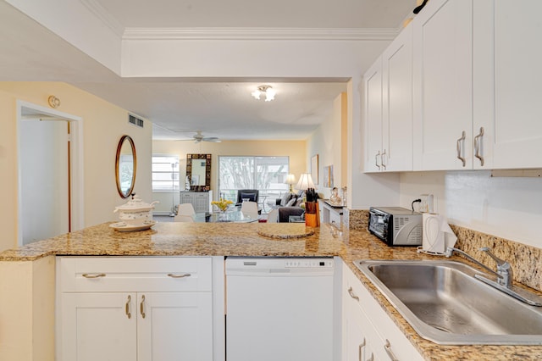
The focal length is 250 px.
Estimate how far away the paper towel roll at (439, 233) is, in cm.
137.5
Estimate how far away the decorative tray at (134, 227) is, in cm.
192.4
